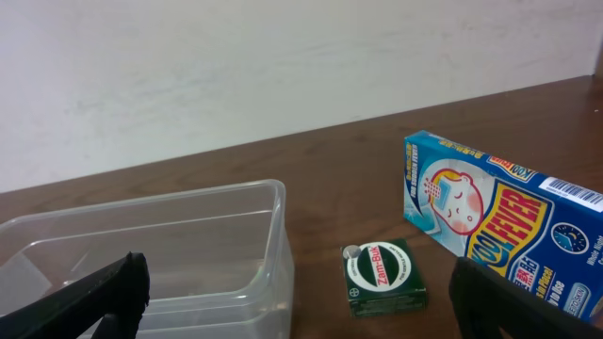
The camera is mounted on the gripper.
Question: Is the gripper's right side, from the camera's view, the side facing the round label @ (380, 267)?
Answer: yes

Question: Is more or less of the blue box @ (515, 219) found on the photo's left half than on its right half?
Answer: less

